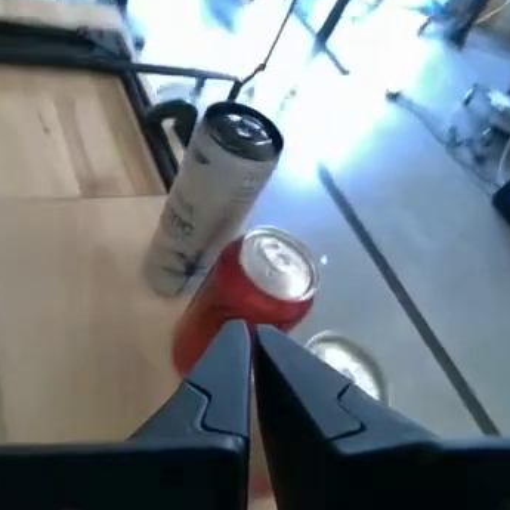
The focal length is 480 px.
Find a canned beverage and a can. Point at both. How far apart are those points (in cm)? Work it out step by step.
Canned beverage: at (260, 283), depth: about 27.4 cm
Can: at (234, 147), depth: about 29.1 cm
Gap in the image plane: about 8.3 cm
Depth gap = 29.1 - 27.4 = 1.7 cm
Total distance = sqrt(gap in the image plane^2 + depth gap^2) = sqrt(8.3^2 + 1.7^2) = 8.5 cm
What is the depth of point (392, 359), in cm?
168.0
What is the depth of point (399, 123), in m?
2.870
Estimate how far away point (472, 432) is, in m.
1.611
